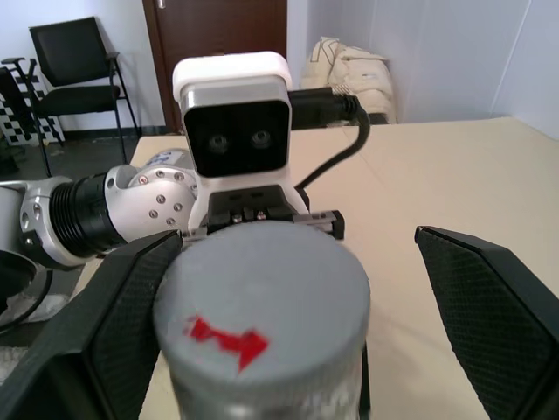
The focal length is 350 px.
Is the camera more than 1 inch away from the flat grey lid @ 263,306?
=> Yes
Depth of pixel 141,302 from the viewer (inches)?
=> 2.8 inches
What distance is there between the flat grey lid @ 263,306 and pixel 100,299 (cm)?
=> 3.1 centimetres
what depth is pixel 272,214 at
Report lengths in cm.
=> 13.6 centimetres
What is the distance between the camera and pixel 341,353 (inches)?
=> 2.5 inches
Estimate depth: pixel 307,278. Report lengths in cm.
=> 7.7 centimetres
